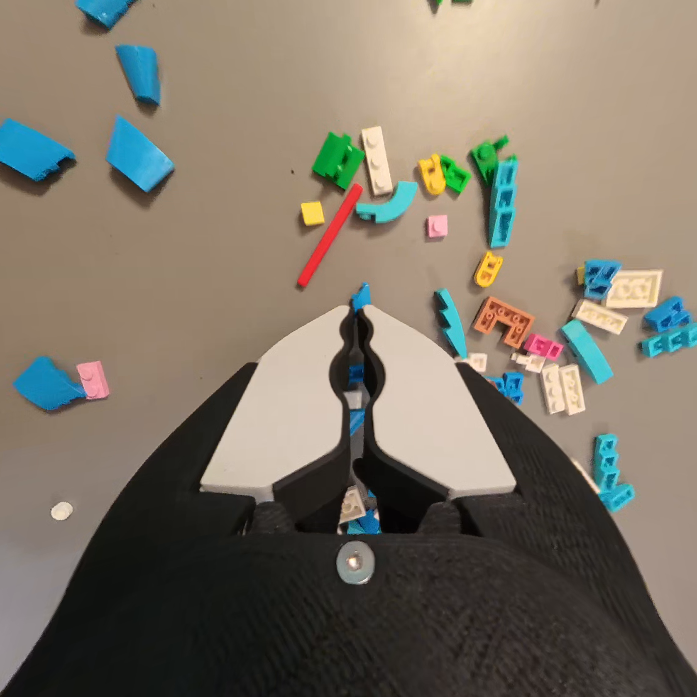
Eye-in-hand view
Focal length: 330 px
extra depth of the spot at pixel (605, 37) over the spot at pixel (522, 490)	2.3 inches
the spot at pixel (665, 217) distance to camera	5.7 inches
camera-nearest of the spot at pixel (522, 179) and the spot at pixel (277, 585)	the spot at pixel (277, 585)
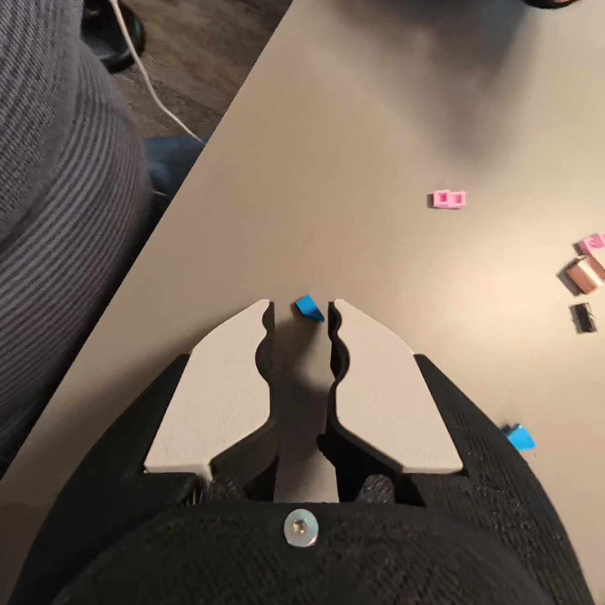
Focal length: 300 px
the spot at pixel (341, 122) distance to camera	6.8 inches
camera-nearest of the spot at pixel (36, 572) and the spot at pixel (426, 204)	the spot at pixel (36, 572)
